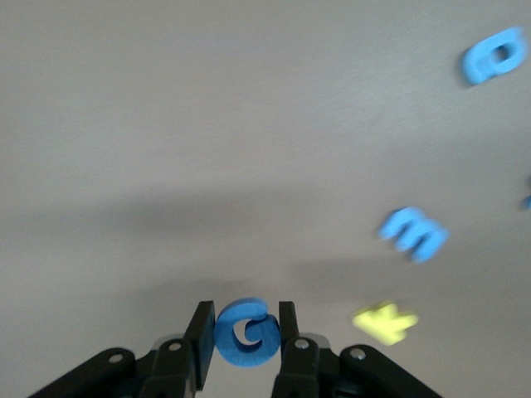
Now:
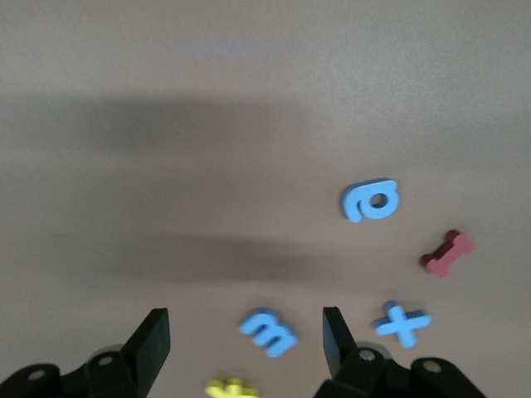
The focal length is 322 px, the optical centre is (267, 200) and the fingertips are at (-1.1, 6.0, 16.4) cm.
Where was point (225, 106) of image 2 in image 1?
out of view
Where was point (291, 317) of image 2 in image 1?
[436, 208]
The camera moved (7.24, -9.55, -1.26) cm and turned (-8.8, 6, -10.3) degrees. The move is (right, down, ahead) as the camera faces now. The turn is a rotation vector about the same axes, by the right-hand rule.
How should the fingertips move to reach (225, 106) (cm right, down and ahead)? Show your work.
Same point in image 1: out of view, so can't triangulate
Estimated depth ≈ 19.3 cm
Right of the camera = (x - centre x) × depth / focal length = (225 - 267) × 19.3 / 322 = -2.5 cm
Down from the camera = (y - centre y) × depth / focal length = (106 - 200) × 19.3 / 322 = -5.6 cm
Offset = (right, down, depth) - fingertips = (-2.5, -5.6, 19.3) - (-1.1, 6.0, 16.4) = (-1.4, -11.6, 2.9) cm
Would closing now pinch that exact spot? no
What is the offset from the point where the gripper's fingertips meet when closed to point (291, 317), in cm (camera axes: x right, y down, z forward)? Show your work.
Same point in image 1: (436, 208)
Lens distortion: small
Without the rotation = (436, 208) rotated by (8.8, -6, 10.3) degrees = (396, 185)
Parallax in y = 185 - 317 = -132 px
Pixels from centre = 185 - 200 = -15 px
Depth = (focal length × move down - pixels from centre × move ahead) / parallax = (322 × (-9.55) - (-15) × (-1.26)) / (-132) = (-3075.1 - 18.9) / (-132) = -3094 / (-132) = 23.4 cm
Right of the camera = (x - centre x) × depth / focal length = (291 - 267) × 23.4 / 322 = 1.7 cm
Down from the camera = (y - centre y) × depth / focal length = (317 - 200) × 23.4 / 322 = 8.5 cm
Offset = (right, down, depth) - fingertips = (1.7, 8.5, 23.4) - (-1.1, 6.0, 16.4) = (2.8, 2.5, 7.0) cm
Would closing now pinch that exact spot? no
